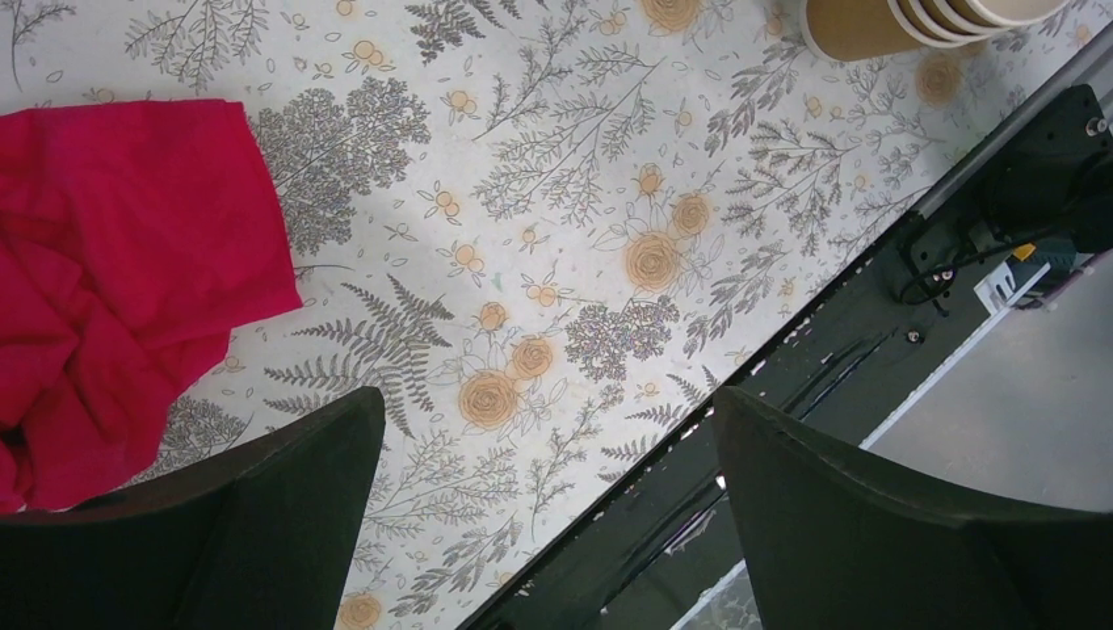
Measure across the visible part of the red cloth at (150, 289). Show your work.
Real size ≈ 20.1 cm
Endpoints: (150, 103), (150, 463)
Size in the image = 463 - 103 = 360 px
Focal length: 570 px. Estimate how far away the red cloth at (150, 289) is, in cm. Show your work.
Depth = focal length * real size / size in the image = 570 * 20.1 / 360 = 31.8 cm
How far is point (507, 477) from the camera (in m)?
0.40
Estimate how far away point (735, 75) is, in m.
0.38
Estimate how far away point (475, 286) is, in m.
0.37
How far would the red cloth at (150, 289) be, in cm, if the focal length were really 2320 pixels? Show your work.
Depth = focal length * real size / size in the image = 2320 * 20.1 / 360 = 129.5 cm
